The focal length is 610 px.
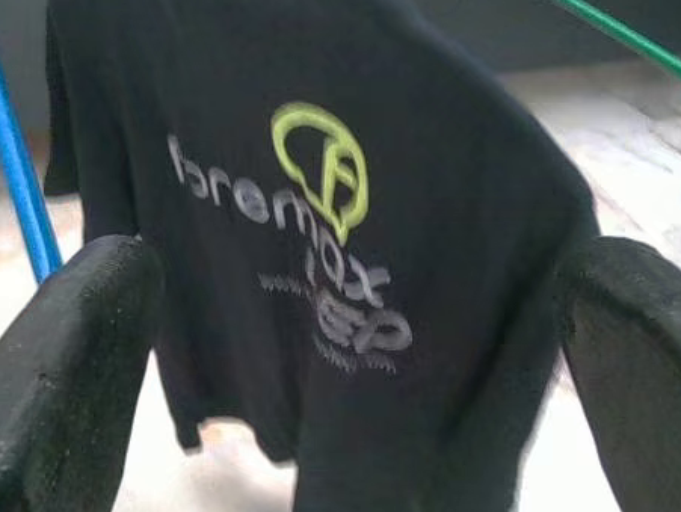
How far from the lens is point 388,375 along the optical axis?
1.248 ft

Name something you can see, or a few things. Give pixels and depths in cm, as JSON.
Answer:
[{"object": "T-shirt", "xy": [326, 231], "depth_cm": 34.2}]

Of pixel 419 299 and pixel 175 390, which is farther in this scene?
pixel 175 390

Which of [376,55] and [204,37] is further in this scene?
[204,37]

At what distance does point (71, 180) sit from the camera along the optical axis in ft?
1.60

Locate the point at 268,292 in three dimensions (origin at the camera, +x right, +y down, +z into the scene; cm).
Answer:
(-5.3, 2.7, 44.9)

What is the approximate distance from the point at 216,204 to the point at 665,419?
1.204ft

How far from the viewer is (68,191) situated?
0.50m

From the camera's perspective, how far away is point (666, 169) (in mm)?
1398

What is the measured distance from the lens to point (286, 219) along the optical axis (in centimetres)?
37.4

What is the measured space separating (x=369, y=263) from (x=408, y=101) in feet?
0.34

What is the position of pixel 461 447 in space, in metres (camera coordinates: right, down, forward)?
(0.071, 0.114, 0.363)

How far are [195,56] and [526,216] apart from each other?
0.19 m

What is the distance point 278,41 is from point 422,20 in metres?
0.07

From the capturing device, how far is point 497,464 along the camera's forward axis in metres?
0.34

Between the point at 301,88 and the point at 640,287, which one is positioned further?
the point at 301,88

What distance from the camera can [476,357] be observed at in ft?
1.02

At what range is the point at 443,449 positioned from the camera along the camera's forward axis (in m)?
0.39
